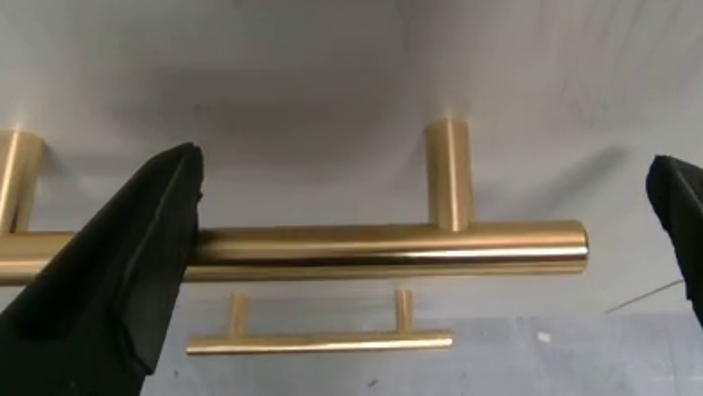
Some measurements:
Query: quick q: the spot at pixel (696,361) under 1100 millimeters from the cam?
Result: yes
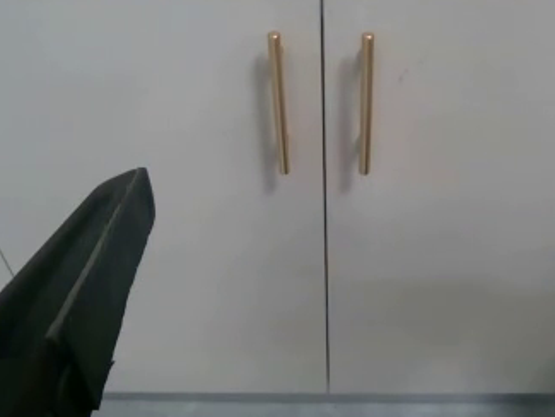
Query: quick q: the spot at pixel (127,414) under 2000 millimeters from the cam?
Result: yes
